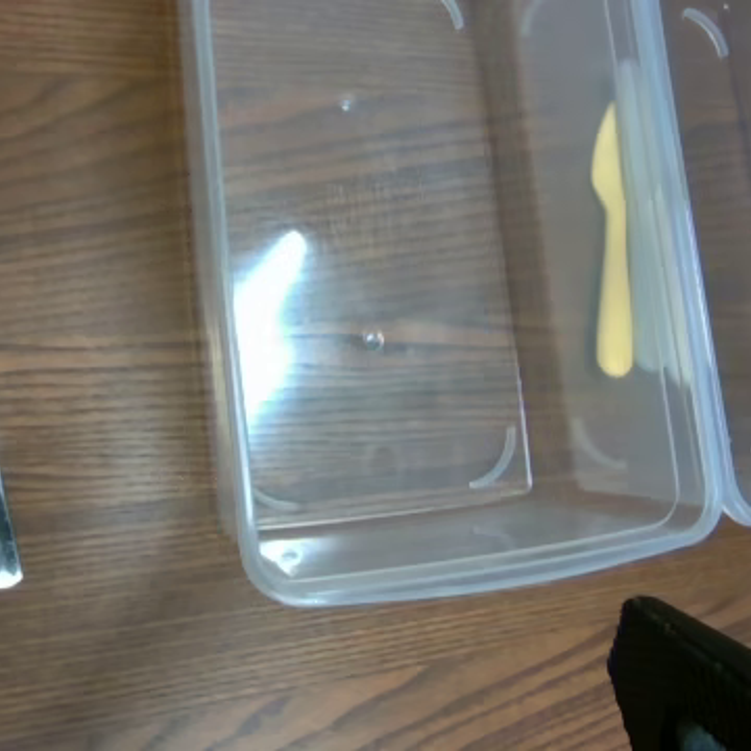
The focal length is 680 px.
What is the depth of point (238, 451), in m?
0.212
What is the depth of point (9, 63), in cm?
29.7
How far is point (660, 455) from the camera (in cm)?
27.2
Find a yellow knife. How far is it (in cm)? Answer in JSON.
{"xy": [614, 347], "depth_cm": 36.5}
